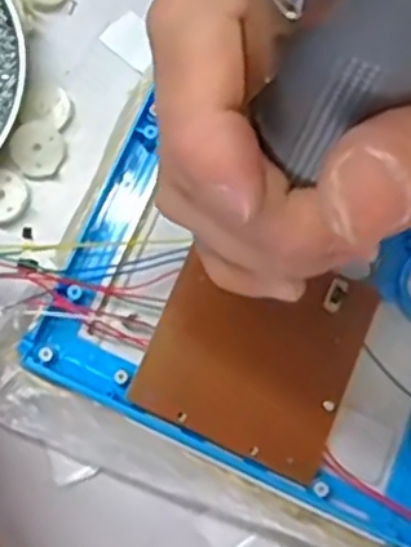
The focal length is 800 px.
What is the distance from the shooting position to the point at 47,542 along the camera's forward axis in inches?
12.89

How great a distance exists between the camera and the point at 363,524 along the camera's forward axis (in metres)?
0.30

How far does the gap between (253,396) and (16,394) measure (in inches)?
3.45

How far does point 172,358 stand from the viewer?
0.30 meters

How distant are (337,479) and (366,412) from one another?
2.8 centimetres

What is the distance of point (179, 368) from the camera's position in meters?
0.30

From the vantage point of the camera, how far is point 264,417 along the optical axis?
30.0 centimetres

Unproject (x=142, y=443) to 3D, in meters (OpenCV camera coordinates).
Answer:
(-0.024, 0.061, 0.301)

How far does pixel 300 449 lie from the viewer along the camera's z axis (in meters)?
0.30

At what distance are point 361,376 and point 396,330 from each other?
22 millimetres

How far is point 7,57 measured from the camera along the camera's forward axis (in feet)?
1.08

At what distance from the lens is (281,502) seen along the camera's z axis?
30.2cm

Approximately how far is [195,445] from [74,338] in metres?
0.06

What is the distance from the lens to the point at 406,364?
0.32 metres

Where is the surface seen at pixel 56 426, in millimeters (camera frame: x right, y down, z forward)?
(-56, 56, 302)

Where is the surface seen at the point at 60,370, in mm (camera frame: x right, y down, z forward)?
(-54, 35, 297)

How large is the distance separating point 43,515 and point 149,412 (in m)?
0.07

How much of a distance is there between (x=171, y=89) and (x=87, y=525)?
22.8 centimetres
